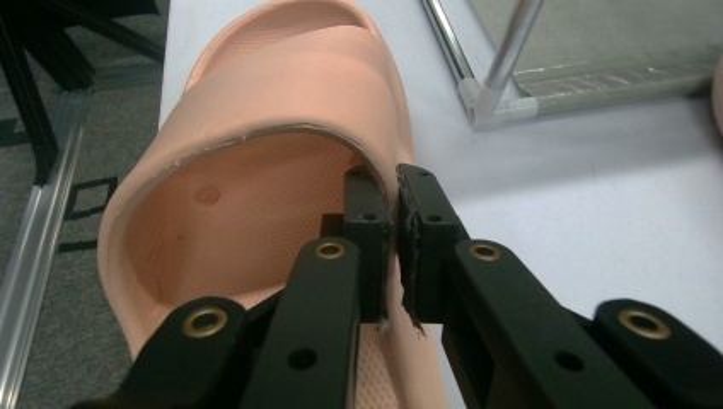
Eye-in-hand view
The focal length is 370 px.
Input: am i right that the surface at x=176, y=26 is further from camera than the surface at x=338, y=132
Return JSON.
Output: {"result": true}
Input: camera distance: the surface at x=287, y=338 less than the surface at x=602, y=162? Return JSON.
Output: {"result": true}
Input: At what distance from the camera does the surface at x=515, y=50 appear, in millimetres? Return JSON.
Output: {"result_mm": 162}
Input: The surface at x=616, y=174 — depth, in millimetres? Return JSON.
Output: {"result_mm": 187}
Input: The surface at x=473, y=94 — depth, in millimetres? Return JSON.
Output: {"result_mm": 197}
